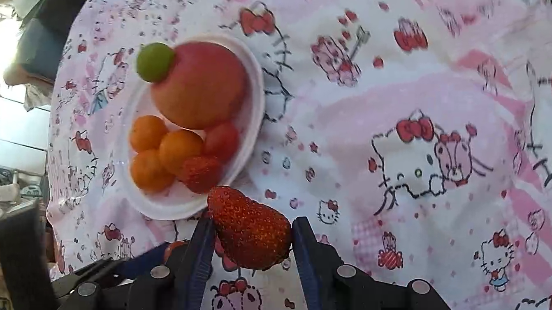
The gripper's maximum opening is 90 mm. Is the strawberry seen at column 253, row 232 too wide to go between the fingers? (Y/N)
N

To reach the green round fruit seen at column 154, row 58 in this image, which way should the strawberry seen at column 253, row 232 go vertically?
Up

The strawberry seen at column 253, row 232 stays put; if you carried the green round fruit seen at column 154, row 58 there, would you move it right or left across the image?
Right

